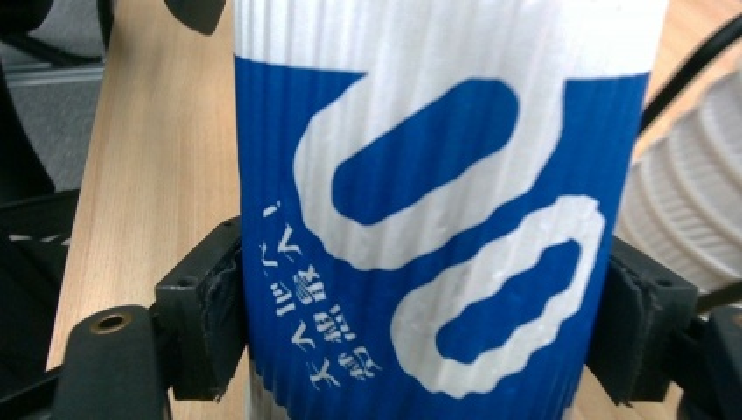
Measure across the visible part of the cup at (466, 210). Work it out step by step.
True size ≈ 5.5 cm
Opposite edges: (240, 210), (616, 210)
Size in the image = 616 - 240 = 376 px
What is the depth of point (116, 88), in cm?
25.9
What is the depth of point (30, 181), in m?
0.40
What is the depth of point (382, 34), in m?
0.04
